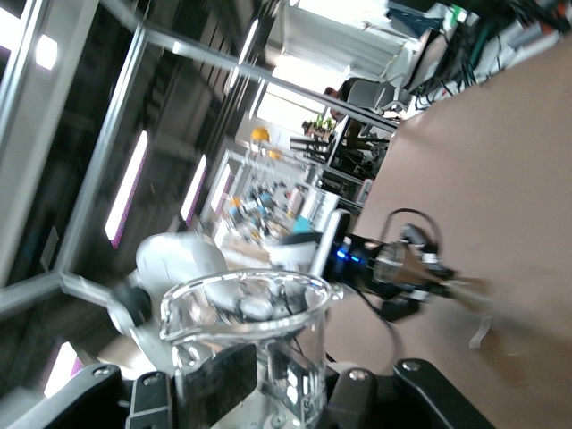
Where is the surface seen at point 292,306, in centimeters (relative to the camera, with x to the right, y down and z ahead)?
(0.2, 3.1, 12.1)

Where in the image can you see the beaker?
(246, 331)

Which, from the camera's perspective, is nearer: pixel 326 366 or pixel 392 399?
pixel 392 399

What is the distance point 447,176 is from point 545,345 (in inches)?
19.64

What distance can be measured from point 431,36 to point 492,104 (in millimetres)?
740

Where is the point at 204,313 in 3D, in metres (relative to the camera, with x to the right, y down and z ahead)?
(-0.029, 0.033, 0.118)

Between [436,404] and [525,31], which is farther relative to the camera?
[525,31]

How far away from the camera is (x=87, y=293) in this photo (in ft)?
5.054

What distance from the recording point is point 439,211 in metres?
0.799

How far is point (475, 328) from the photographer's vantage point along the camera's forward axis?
530mm

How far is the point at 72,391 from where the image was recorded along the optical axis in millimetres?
92

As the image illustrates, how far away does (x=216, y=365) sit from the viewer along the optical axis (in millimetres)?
96

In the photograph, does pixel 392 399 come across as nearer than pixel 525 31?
Yes

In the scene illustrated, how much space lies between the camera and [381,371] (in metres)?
0.773

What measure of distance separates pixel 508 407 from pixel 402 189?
2.521ft

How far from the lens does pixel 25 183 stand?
8.076 feet

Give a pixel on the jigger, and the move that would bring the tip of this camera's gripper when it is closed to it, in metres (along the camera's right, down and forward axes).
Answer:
(401, 264), offset (0.140, -0.004, 0.229)

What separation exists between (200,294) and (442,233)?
721 mm

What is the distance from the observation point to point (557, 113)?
0.534 m
